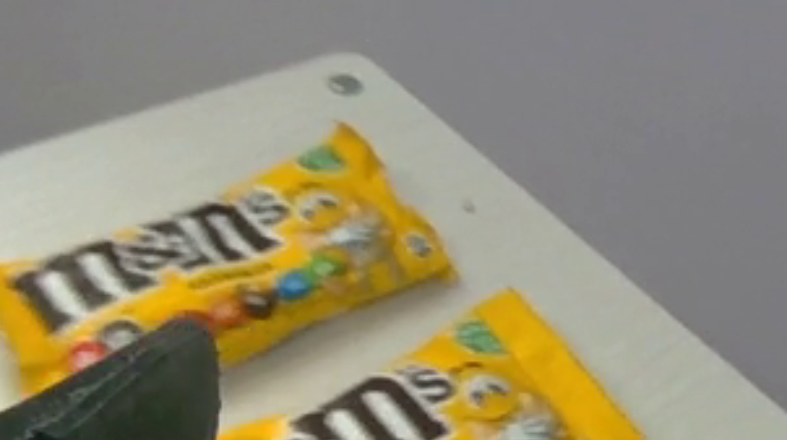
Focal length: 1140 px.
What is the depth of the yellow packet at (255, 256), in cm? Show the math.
Real span ~ 12.0 cm
Edges: (10, 349), (403, 201)
Span in the image = sqrt((403 - 10)**2 + (349 - 201)**2) = 420 px
Distance = focal length * real span / span in the image = 1140 * 12.0 / 420 = 32.6 cm
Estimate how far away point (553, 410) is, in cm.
30.6
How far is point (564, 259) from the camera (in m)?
0.382
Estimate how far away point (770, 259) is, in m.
0.571
